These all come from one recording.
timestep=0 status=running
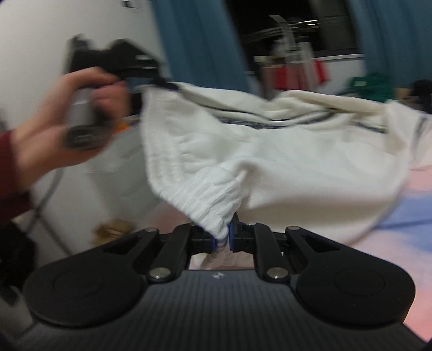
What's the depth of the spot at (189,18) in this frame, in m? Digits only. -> 1.64
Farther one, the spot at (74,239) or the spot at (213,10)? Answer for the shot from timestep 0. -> spot at (213,10)
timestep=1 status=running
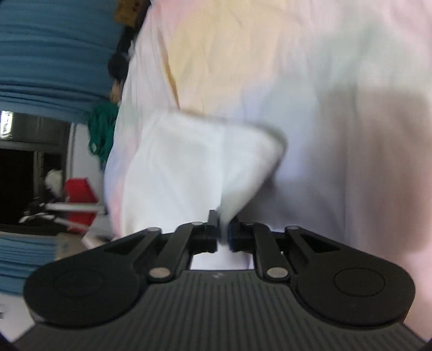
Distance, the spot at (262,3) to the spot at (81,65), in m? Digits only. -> 1.67
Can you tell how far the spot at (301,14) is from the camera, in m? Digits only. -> 0.16
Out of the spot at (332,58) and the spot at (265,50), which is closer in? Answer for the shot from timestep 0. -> spot at (332,58)
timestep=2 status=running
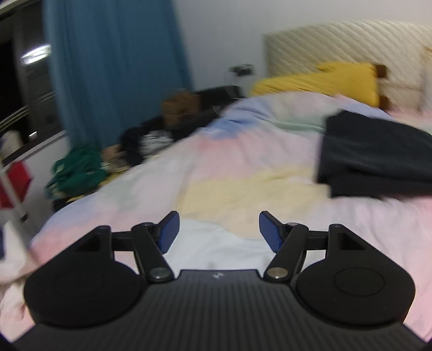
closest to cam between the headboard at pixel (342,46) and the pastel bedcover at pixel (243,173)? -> pastel bedcover
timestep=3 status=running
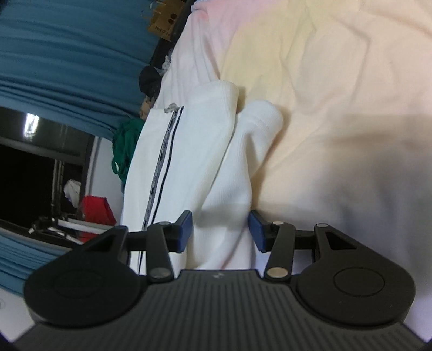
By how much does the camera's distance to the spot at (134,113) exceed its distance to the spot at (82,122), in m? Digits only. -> 0.22
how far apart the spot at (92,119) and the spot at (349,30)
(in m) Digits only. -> 1.62
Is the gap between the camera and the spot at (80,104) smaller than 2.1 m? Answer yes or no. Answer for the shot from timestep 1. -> yes
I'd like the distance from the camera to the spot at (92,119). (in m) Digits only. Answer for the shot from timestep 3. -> 1.27
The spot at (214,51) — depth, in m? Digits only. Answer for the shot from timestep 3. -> 0.28
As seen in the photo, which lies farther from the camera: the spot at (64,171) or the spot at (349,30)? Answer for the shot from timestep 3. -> spot at (64,171)
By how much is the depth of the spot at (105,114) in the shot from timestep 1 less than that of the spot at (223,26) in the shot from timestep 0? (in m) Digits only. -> 0.28
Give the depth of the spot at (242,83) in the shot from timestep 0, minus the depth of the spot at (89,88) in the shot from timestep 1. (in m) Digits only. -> 0.54
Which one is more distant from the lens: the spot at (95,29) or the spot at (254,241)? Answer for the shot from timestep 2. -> spot at (95,29)
